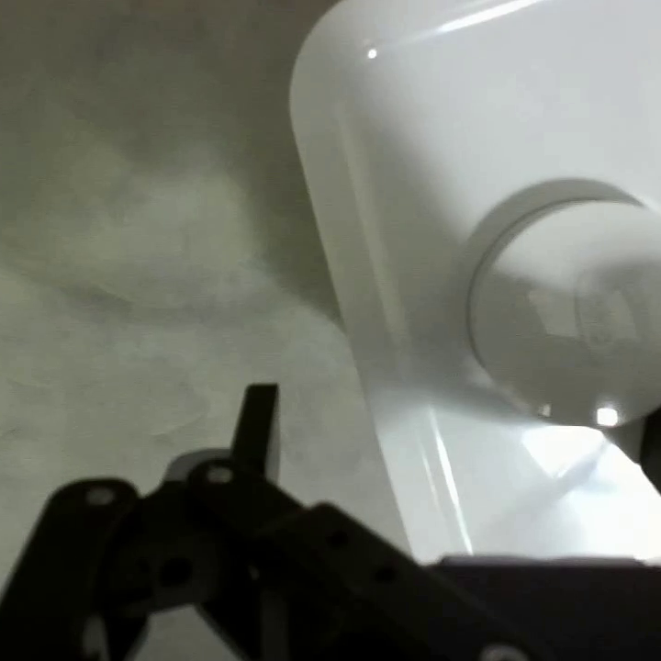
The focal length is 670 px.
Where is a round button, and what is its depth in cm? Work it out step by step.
Pixel: (590, 290)
Edge pixels: (582, 424), (598, 201)
Size in the image = sqrt((598 - 582)^2 + (424 - 201)^2) = 224 px
Physical size: about 5.0 cm
Depth = focal length * physical size / size in the image = 670 * 5.0 / 224 = 15.0 cm
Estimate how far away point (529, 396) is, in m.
0.15
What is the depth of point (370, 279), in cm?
15.6
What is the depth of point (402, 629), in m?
0.07
